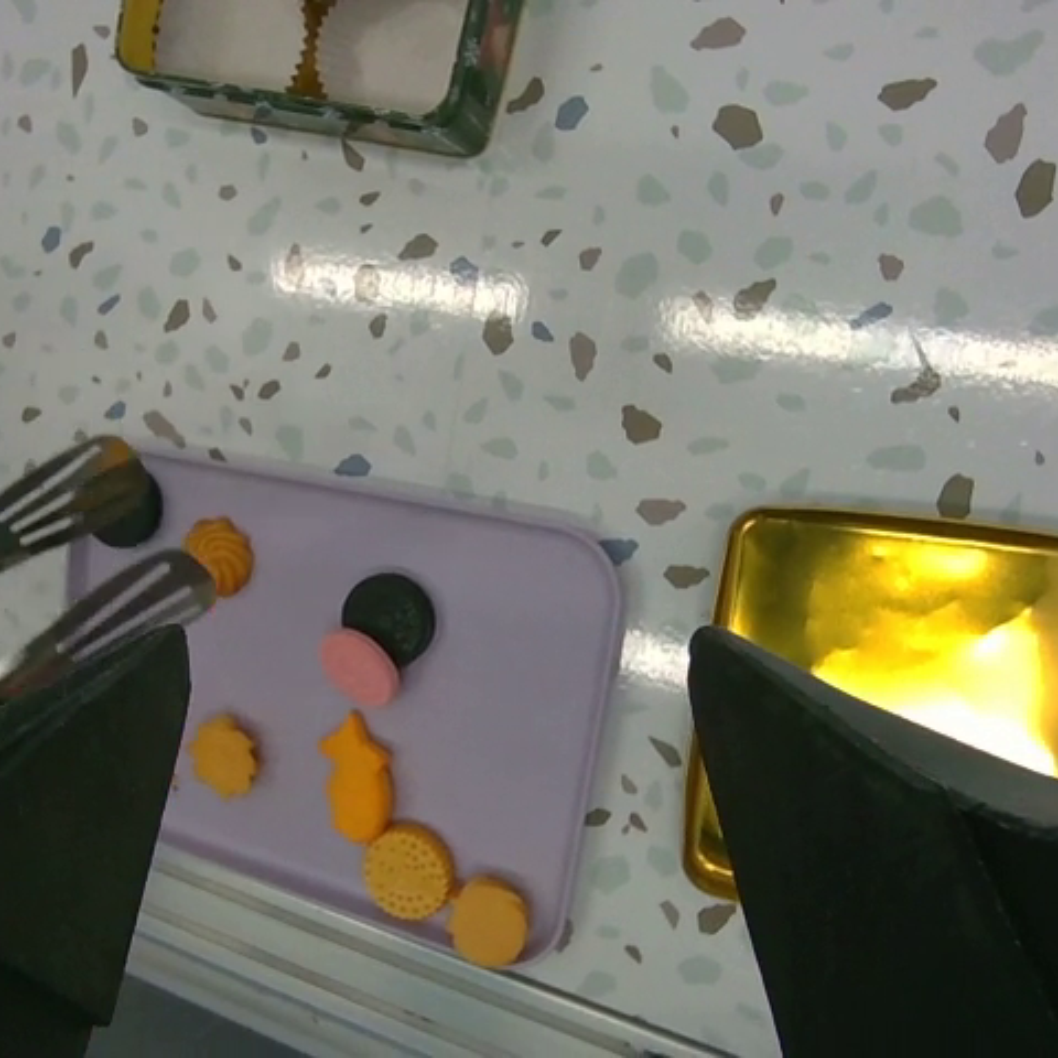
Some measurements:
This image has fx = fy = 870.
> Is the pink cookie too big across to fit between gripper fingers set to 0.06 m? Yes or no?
No
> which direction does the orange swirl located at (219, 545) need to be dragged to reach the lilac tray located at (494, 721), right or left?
right
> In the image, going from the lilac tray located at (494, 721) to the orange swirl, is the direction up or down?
up
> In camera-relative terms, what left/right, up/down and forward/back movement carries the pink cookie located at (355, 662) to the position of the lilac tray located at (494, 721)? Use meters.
right 0.067, then down 0.028, then back 0.001
